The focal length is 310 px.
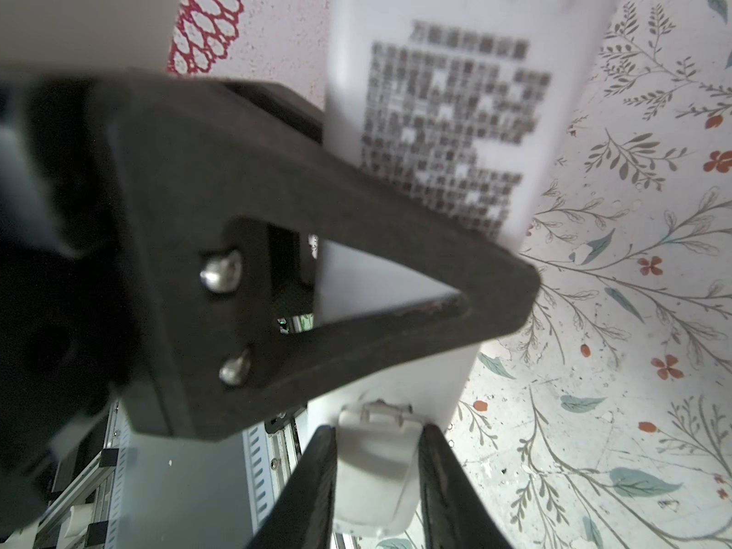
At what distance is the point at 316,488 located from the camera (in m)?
0.069

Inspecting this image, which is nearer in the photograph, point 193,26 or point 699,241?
point 699,241

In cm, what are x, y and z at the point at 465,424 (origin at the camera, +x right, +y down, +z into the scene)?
(8.0, 11.1, 24.2)

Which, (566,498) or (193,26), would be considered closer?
(566,498)

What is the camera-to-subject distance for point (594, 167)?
0.242 metres

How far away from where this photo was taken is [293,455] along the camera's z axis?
0.341 m

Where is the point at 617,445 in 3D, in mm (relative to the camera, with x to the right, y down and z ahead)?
(155, 98, 184)

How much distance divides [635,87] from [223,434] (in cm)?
35.6

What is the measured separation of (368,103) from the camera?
5.5 cm

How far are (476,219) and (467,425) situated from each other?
8.83 inches

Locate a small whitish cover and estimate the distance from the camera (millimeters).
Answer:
(375,479), 101 millimeters

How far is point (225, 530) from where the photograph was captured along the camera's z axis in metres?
0.367

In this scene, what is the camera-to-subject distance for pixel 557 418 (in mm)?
207

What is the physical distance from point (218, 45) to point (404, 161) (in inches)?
20.85

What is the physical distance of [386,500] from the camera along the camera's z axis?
0.344 feet

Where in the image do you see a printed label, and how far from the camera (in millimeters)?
(456,133), 56 millimeters

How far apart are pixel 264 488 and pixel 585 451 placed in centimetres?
31.9

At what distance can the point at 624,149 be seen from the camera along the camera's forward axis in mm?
232

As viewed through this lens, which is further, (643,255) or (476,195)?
(643,255)
